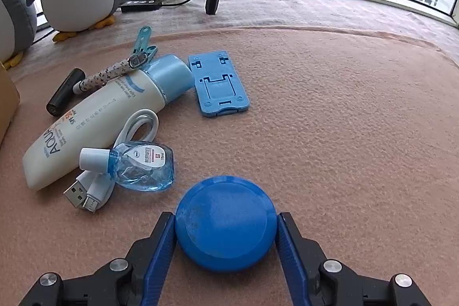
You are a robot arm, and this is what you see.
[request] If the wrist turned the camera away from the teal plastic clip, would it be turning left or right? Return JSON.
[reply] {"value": "right"}
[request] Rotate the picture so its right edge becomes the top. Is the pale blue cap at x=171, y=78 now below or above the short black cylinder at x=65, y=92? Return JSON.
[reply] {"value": "above"}
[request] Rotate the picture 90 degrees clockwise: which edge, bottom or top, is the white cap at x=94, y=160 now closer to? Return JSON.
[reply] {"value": "top"}
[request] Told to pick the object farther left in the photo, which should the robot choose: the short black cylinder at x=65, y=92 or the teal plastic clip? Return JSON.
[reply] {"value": "the short black cylinder"}
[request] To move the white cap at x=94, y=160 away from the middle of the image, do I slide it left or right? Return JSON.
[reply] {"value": "left"}
